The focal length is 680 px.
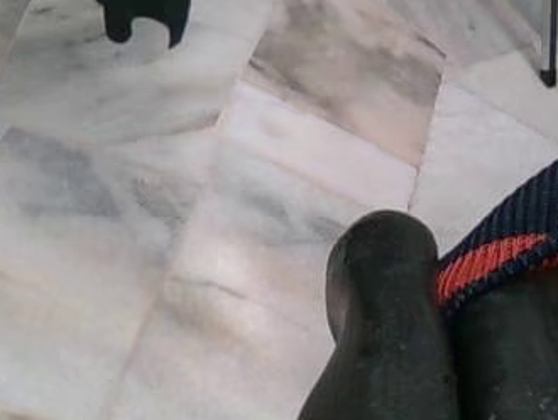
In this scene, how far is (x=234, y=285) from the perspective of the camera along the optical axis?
0.865 m

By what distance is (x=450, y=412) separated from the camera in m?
0.059

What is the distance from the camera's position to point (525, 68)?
1.230 meters

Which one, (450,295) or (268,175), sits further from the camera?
(268,175)

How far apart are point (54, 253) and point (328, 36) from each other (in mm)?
594

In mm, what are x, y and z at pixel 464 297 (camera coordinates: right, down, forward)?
(20, 10, 73)

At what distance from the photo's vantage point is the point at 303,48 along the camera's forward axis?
1.151 meters

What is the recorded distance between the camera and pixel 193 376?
2.586 feet

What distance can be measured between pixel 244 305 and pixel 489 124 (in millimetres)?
548

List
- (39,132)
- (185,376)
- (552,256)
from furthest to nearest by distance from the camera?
(39,132) → (185,376) → (552,256)

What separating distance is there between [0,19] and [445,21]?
0.748 m

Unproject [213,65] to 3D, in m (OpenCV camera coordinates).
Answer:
(-0.097, -0.222, 1.091)

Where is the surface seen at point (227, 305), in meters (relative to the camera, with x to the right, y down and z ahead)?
(-0.061, 0.119, 0.848)

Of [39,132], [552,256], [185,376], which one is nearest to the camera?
[552,256]

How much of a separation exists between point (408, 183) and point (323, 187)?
0.134 metres

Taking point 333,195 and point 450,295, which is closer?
point 450,295

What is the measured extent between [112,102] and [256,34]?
0.916 feet

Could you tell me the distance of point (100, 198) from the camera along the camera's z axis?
35.75 inches

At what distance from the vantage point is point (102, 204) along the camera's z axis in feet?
2.970

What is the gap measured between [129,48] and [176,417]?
583 millimetres

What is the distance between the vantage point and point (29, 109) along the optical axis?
3.210ft

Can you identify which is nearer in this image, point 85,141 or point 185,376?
point 185,376

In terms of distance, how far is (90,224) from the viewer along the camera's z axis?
885mm
